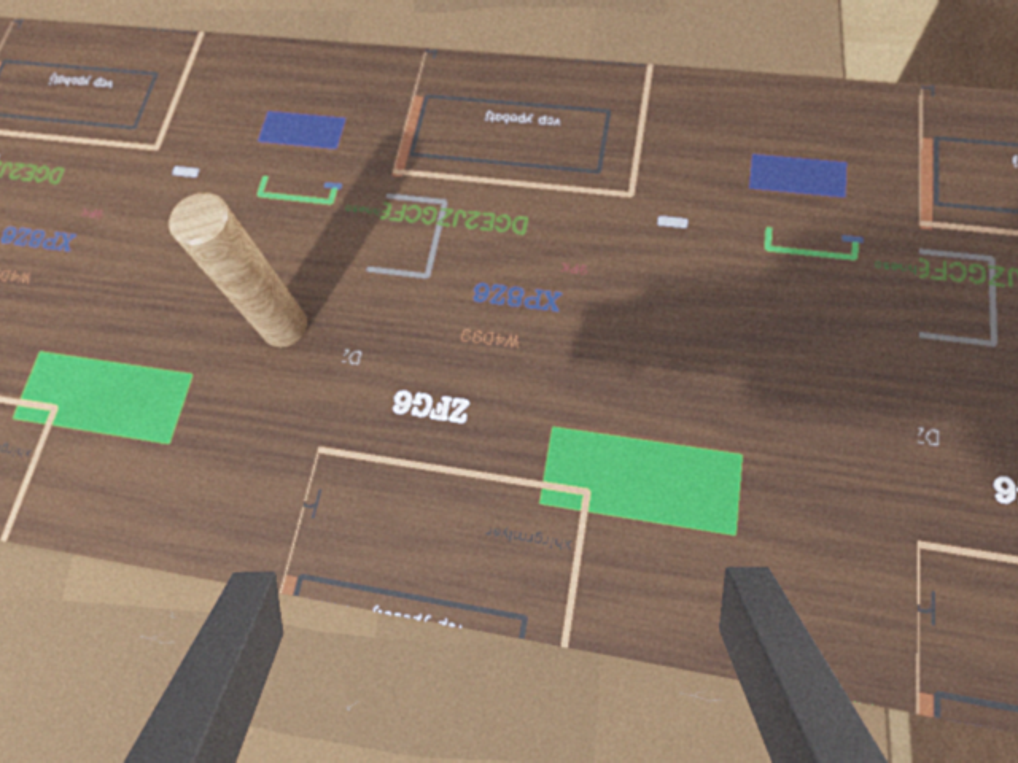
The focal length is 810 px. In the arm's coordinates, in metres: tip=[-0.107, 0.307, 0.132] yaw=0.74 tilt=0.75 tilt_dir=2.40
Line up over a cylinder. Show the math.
Cylinder: pixel (237, 267)
Where the gripper would land if lowered straight down: (531, 638)
Error right in the picture ≈ -0.086 m
Error up in the picture ≈ 0.109 m
Picture right, in the arm's axes = (cos(yaw), sin(yaw)) = (cos(0.74), sin(0.74)) = (0.738, 0.674)
Picture up, in the arm's axes = (-sin(yaw), cos(yaw)) = (-0.674, 0.738)
Move = error right × picture right + error up × picture up = -0.086 × (0.738, 0.674) + 0.109 × (-0.674, 0.738) = (-0.137, 0.022) m
Target = tip + move = (-0.107, 0.307) + (-0.137, 0.022) = (-0.244, 0.329) m
Distance to move = √((-0.137)² + 0.022²) = 0.139 m
Lined up before the move (within 0.02 m)? 0.139 ≥ 0.02, so no
